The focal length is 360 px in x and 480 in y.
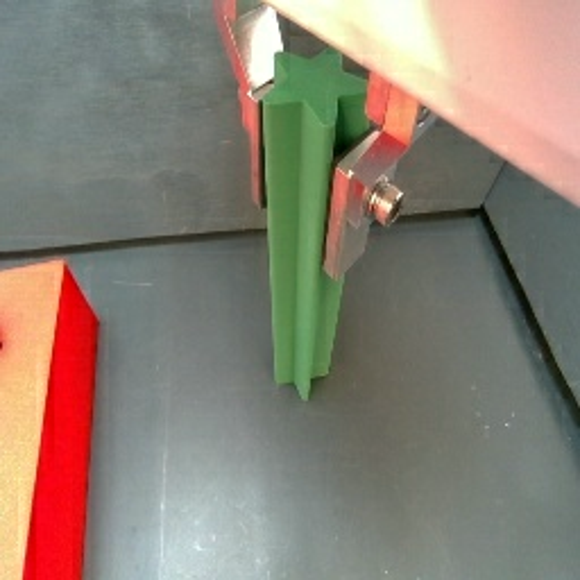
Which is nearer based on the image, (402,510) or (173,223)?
(402,510)

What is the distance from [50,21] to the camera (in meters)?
0.24

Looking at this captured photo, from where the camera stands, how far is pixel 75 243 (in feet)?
0.88

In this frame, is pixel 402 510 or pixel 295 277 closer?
pixel 295 277

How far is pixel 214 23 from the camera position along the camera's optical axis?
25.1cm

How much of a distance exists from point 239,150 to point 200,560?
7.97 inches

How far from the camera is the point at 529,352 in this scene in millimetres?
239

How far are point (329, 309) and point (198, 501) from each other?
10.9cm

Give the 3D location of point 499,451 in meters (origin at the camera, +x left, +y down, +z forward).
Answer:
(-0.129, 0.071, 0.209)

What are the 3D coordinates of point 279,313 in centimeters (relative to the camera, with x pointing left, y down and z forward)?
(0.2, 0.8, 17.5)

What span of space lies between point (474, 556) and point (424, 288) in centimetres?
13.1

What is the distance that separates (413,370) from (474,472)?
0.06m

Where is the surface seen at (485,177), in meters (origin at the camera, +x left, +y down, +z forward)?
(-0.164, -0.070, 0.284)

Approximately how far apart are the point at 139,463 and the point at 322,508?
0.351ft

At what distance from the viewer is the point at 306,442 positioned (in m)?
0.21

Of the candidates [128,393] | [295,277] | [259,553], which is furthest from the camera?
[128,393]

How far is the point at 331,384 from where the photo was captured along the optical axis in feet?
0.75

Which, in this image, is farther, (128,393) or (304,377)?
(128,393)

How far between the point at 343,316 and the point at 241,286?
76 mm

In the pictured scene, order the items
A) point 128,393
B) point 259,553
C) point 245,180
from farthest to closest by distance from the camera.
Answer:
point 245,180 → point 128,393 → point 259,553

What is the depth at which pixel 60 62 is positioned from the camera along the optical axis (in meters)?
0.25

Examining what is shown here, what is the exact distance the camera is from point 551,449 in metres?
0.21

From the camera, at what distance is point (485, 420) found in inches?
8.56
